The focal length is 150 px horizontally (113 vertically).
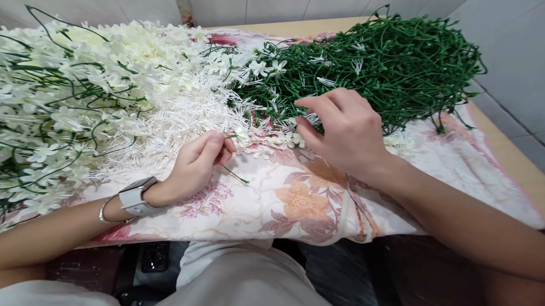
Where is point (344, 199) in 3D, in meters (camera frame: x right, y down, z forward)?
(0.088, 0.081, 0.240)

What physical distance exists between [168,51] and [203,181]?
307 millimetres

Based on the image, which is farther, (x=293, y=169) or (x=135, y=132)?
(x=293, y=169)

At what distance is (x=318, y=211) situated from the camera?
8.87 inches

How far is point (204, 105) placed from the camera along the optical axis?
219 millimetres

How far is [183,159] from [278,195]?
14.3 centimetres

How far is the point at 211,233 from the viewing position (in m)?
0.181

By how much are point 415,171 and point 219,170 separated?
8.60 inches

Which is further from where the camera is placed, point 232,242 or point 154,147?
point 232,242

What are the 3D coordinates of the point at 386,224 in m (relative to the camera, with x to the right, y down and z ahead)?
(0.132, 0.117, 0.242)

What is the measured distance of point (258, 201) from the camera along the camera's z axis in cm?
21.1

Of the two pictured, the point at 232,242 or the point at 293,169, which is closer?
the point at 293,169

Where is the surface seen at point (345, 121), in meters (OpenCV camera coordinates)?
(0.062, -0.038, 0.166)

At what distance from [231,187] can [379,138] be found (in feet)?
0.581

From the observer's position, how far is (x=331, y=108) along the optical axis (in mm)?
171

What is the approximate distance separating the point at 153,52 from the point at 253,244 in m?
0.579

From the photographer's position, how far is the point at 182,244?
0.454 meters

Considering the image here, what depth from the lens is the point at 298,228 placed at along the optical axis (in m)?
0.212

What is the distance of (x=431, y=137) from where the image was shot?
0.324 metres

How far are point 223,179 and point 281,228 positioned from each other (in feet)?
0.357

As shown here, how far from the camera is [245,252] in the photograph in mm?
350
